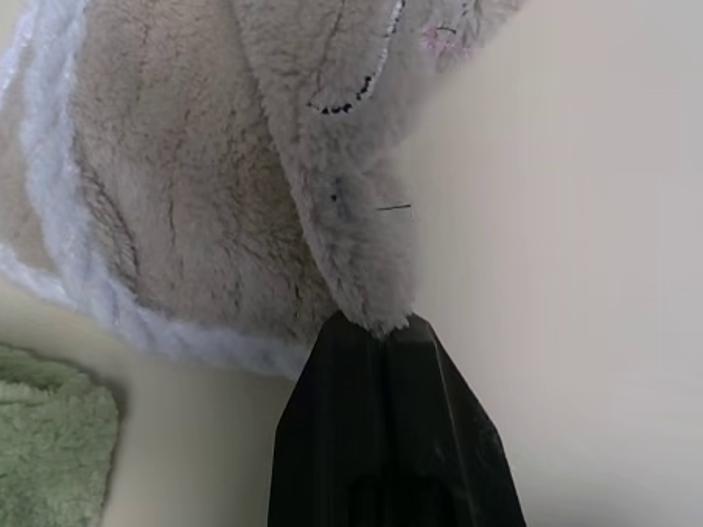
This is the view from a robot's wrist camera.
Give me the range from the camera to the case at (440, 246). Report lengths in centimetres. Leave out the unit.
case not found

